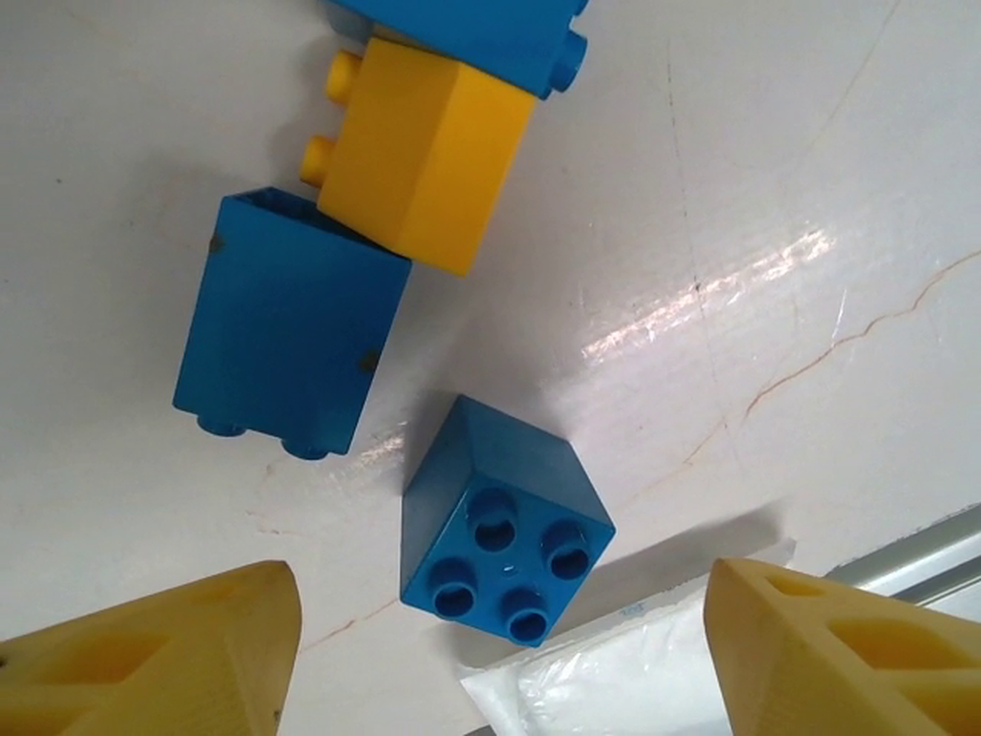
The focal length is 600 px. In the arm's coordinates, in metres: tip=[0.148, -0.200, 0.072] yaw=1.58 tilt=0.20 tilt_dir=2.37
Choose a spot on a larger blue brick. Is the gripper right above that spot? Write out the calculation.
Larger blue brick: pixel (523, 42)
Spot straight below the gripper: (486, 525)
Offset right in the picture ≈ 0.008 m
Offset up in the picture ≈ 0.081 m
Picture right, in the arm's axes = (cos(yaw), sin(yaw)) = (cos(1.58), sin(1.58)) = (-0.009, 1.000)
Picture up, in the arm's axes = (-sin(yaw), cos(yaw)) = (-1.000, -0.009)
Move = offset right × picture right + offset up × picture up = 0.008 × (-0.009, 1.000) + 0.081 × (-1.000, -0.009) = (-0.081, 0.007) m
Goal = tip + move = (0.148, -0.200) + (-0.081, 0.007) = (0.067, -0.193) m
Distance to move = √((-0.081)² + 0.007²) = 0.081 m
Lined up (within 0.02 m)? 0.081 ≥ 0.02, so no
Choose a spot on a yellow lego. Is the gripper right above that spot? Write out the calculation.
Yellow lego: pixel (414, 172)
Spot straight below the gripper: (486, 525)
Offset right in the picture ≈ -0.009 m
Offset up in the picture ≈ 0.062 m
Picture right, in the arm's axes = (cos(yaw), sin(yaw)) = (cos(1.58), sin(1.58)) = (-0.009, 1.000)
Picture up, in the arm's axes = (-sin(yaw), cos(yaw)) = (-1.000, -0.009)
Move = offset right × picture right + offset up × picture up = -0.009 × (-0.009, 1.000) + 0.062 × (-1.000, -0.009) = (-0.062, -0.010) m
Goal = tip + move = (0.148, -0.200) + (-0.062, -0.010) = (0.086, -0.210) m
Distance to move = √((-0.062)² + (-0.010)²) = 0.063 m
Lined up (within 0.02 m)? 0.063 ≥ 0.02, so no
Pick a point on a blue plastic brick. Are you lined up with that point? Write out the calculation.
Blue plastic brick: pixel (298, 298)
Spot straight below the gripper: (486, 525)
Offset right in the picture ≈ -0.030 m
Offset up in the picture ≈ 0.042 m
Picture right, in the arm's axes = (cos(yaw), sin(yaw)) = (cos(1.58), sin(1.58)) = (-0.009, 1.000)
Picture up, in the arm's axes = (-sin(yaw), cos(yaw)) = (-1.000, -0.009)
Move = offset right × picture right + offset up × picture up = -0.030 × (-0.009, 1.000) + 0.042 × (-1.000, -0.009) = (-0.042, -0.030) m
Goal = tip + move = (0.148, -0.200) + (-0.042, -0.030) = (0.106, -0.230) m
Distance to move = √((-0.042)² + (-0.030)²) = 0.052 m
Lined up (within 0.02 m)? 0.052 ≥ 0.02, so no
